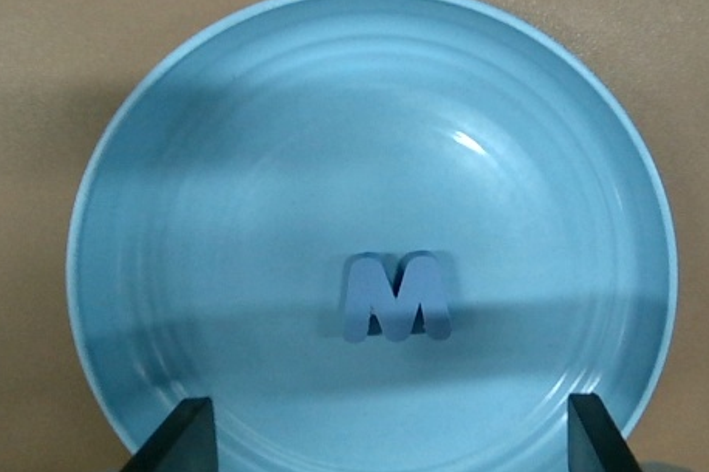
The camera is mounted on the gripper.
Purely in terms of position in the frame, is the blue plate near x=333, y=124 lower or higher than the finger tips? higher
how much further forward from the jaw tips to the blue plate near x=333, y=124 53 mm
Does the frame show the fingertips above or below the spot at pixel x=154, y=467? above
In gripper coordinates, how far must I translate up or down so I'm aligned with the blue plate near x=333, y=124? up by 75 mm
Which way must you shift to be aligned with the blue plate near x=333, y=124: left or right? left
